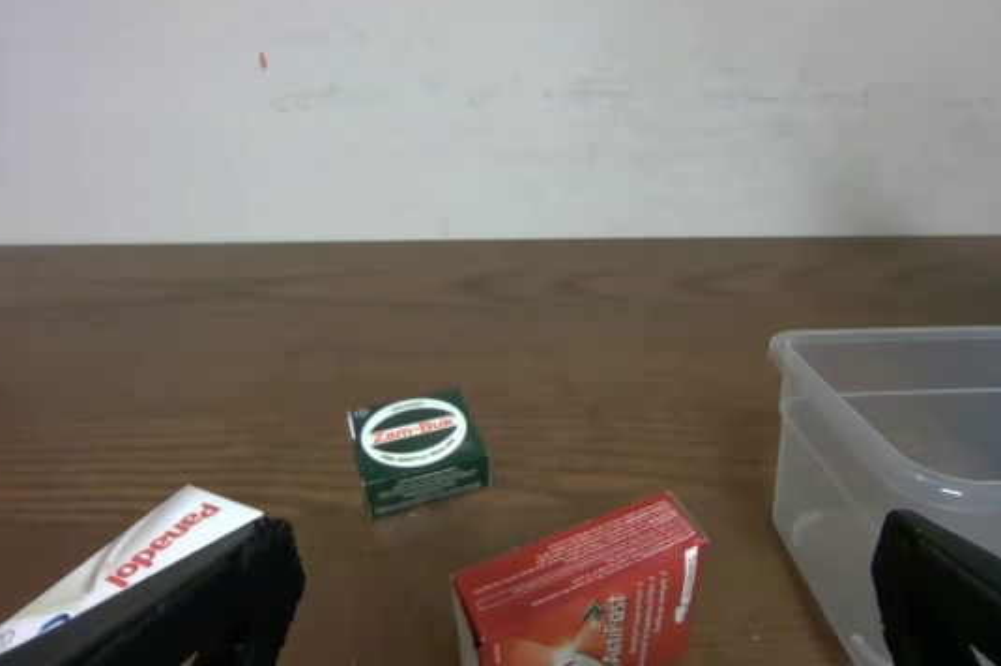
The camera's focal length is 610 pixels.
(1) How wide should I open the fingers to get around the green box at pixel (421, 451) in cm?
Solution: 6.3
(2) I'd like the distance from the camera to the green box at pixel (421, 451). [cm]
Solution: 31.3
(3) In the actual world, the green box at pixel (421, 451) is how far from the container at pixel (925, 431) in cm?
Solution: 25.0
(4) What's the distance to the container at pixel (925, 431) from the camera position in cm?
Solution: 29.3
(5) depth of the red box at pixel (579, 601)
[cm]
Solution: 19.5
